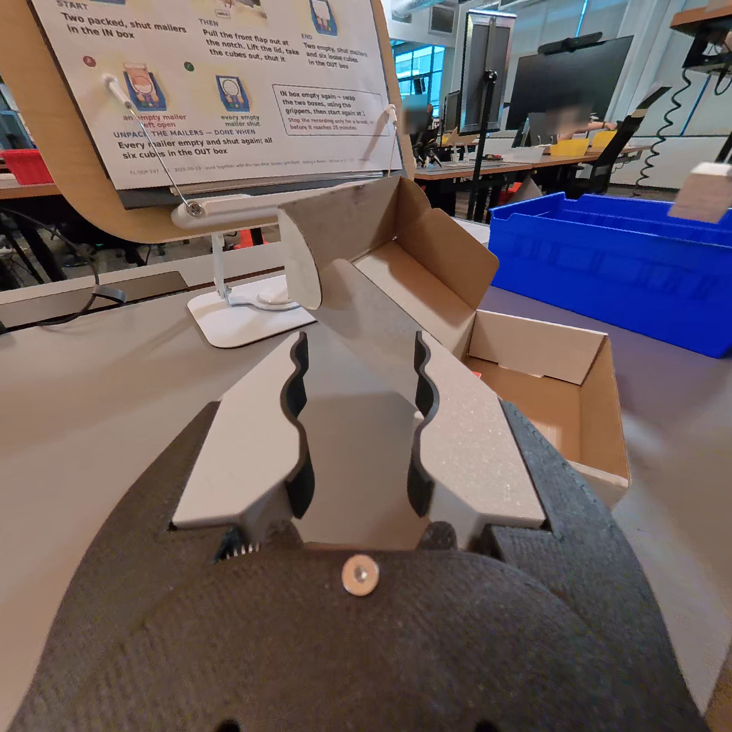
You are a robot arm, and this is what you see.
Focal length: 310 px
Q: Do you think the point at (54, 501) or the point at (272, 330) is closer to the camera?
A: point at (54, 501)
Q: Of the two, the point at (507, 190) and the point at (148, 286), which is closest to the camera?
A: point at (148, 286)
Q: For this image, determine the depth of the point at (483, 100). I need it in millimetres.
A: 1151
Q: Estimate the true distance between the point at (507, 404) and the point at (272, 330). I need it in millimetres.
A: 312
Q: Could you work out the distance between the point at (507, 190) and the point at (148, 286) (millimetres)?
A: 3741
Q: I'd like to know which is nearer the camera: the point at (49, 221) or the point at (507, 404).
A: point at (507, 404)
